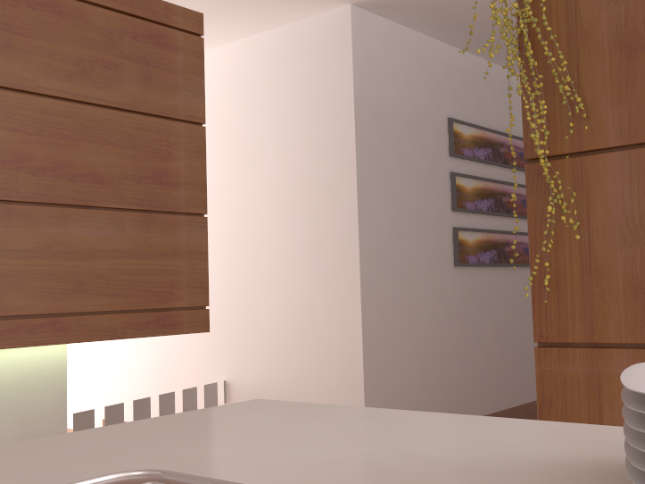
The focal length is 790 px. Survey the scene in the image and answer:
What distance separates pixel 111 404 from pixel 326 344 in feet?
6.79

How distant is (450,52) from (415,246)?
1.36 metres

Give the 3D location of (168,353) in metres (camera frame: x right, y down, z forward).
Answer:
(-1.00, 0.72, 5.27)

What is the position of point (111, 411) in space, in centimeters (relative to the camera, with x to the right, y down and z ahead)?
(-103, 83, 396)

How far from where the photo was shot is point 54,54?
2.55 m

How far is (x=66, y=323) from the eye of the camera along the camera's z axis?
2522mm

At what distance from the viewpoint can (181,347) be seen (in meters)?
5.18

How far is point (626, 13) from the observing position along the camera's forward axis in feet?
5.15

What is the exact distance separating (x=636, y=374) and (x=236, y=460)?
12.5 inches

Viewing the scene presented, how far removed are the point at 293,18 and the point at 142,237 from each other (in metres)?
2.22

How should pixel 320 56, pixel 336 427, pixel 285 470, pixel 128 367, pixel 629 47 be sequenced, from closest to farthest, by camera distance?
pixel 285 470 → pixel 336 427 → pixel 629 47 → pixel 320 56 → pixel 128 367

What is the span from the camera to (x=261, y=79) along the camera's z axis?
4.76 meters

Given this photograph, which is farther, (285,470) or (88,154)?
(88,154)

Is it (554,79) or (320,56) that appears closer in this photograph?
(554,79)

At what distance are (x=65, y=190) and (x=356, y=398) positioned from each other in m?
2.17

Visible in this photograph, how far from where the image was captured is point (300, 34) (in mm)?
4555

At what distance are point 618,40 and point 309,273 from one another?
3.02 meters

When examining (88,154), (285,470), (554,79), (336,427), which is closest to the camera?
(285,470)

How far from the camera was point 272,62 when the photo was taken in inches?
185

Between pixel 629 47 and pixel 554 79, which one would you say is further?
pixel 554 79

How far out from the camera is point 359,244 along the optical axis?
13.9 feet

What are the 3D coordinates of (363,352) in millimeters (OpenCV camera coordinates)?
(219, 583, 4196)

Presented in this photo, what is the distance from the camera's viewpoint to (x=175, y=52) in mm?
2911
